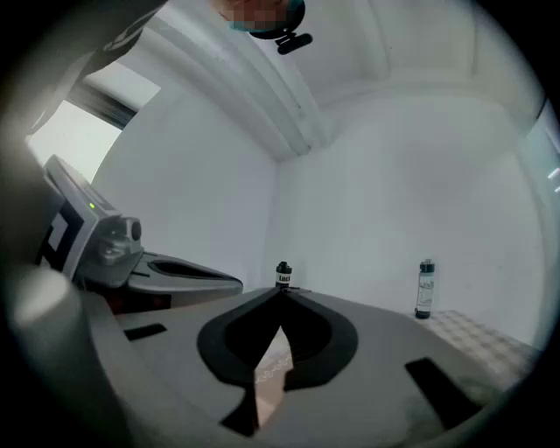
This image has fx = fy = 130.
**Question:** Work out how far the point at [193, 203] is from the camera's viewpoint. Use mm.
**Answer:** about 621 millimetres

**Question:** which is deeper the point at [190, 236] or the point at [290, 244]
**Answer:** the point at [290, 244]

**Question:** Okay, the point at [231, 136] versus the point at [295, 160]: which one's closer to the camera?
**Answer:** the point at [231, 136]

**Question:** The point at [193, 203] from the point at [231, 136], distance? Use mm.
**Answer:** about 560 millimetres

**Question:** If I'm looking through this camera, how far away is the point at [348, 115]? Use mm.
**Answer:** about 923 millimetres

